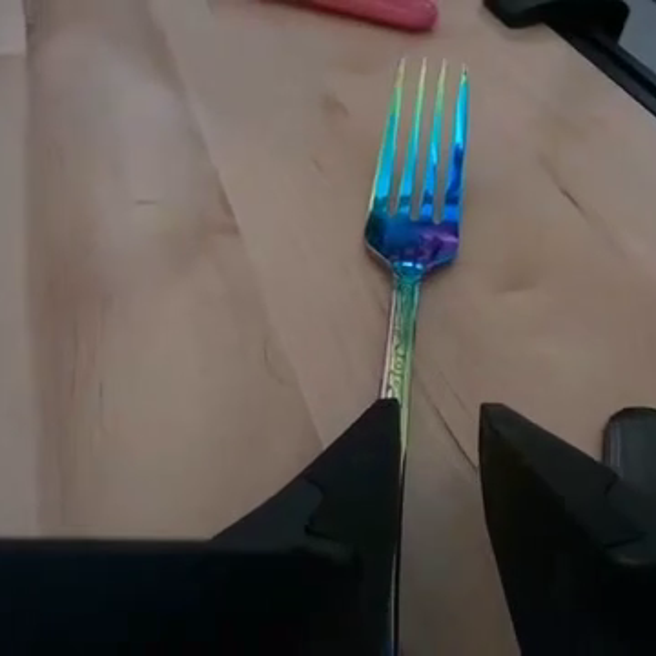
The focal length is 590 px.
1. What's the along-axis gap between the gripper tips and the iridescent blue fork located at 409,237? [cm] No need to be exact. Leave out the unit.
4
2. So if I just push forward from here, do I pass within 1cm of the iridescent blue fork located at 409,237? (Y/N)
N
